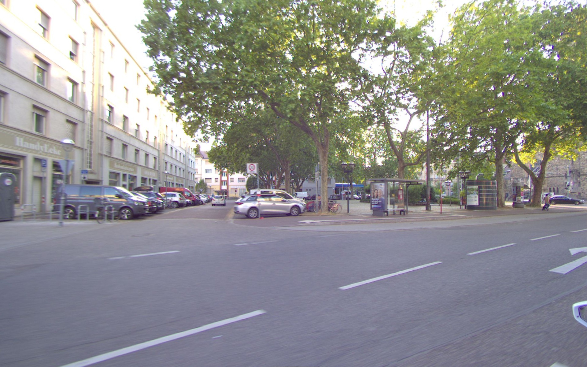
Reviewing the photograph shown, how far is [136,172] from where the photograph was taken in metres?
36.8

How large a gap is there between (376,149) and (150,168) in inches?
2059

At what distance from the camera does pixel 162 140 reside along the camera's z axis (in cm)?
4898

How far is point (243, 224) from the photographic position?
487 inches

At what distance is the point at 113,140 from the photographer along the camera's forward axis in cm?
3037

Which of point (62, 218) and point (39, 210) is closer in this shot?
point (62, 218)

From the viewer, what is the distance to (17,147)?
17305mm

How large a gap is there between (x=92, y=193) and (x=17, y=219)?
146 inches

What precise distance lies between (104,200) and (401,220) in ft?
49.6

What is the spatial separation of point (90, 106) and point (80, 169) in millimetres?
6273

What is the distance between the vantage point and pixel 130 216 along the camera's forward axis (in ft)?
57.1

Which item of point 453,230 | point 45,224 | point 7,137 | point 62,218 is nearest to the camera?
point 453,230

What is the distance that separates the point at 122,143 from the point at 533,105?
37469mm

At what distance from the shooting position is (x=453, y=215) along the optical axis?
2076 centimetres

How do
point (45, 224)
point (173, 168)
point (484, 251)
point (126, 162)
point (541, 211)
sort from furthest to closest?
point (173, 168) > point (126, 162) > point (541, 211) > point (45, 224) > point (484, 251)

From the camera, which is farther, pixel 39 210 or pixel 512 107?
pixel 39 210

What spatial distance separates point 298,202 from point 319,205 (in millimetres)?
2557

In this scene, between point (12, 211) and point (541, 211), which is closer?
point (12, 211)

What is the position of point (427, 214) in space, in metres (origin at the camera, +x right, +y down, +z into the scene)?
(8.63, 1.83, 19.74)

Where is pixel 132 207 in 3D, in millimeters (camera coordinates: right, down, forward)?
(-9621, 1256, 17760)

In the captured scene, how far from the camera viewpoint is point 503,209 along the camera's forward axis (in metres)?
26.8

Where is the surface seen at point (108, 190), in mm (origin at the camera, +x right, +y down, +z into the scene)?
(-11424, 272, 18362)

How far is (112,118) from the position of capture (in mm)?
29842
